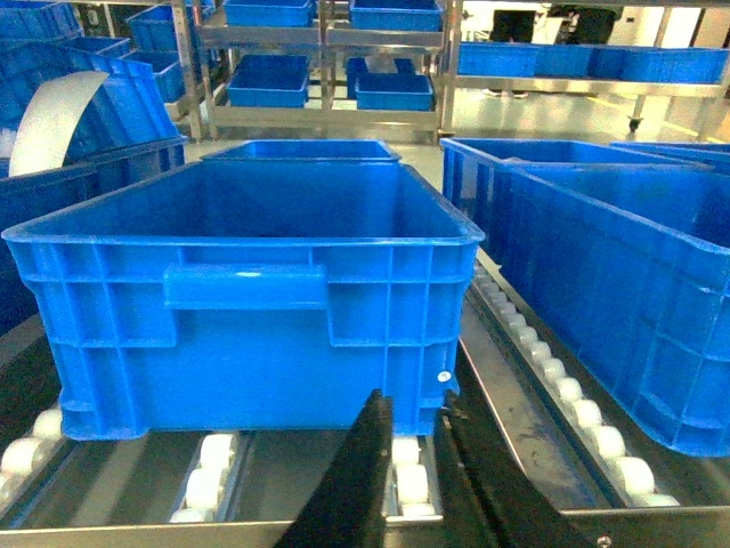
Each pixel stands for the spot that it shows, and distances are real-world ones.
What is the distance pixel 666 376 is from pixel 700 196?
1.661 ft

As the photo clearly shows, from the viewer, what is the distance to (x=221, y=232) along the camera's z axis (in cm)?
72.3

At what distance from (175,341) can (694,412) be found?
390 mm

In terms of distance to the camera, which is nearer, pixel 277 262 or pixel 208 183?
pixel 277 262

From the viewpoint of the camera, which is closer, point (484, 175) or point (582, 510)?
point (582, 510)

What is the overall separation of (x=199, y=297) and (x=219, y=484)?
14.1 cm

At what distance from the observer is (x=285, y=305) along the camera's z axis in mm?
300

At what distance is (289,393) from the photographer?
351 millimetres

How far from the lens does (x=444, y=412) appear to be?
9.4 centimetres

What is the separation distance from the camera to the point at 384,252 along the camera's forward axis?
30.5 cm

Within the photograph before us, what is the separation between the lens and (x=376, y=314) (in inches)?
12.84

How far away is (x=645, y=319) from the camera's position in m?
0.38

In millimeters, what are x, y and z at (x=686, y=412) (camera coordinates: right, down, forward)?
(238, 98, 351)

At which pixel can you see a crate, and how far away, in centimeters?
[245, 321], 32.1 centimeters

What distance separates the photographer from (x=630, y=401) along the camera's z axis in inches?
15.64

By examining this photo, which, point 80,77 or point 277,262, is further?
point 80,77

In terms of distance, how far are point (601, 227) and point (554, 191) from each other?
11.2 cm

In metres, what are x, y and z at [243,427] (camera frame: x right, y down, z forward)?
(-0.105, 0.113, 0.365)
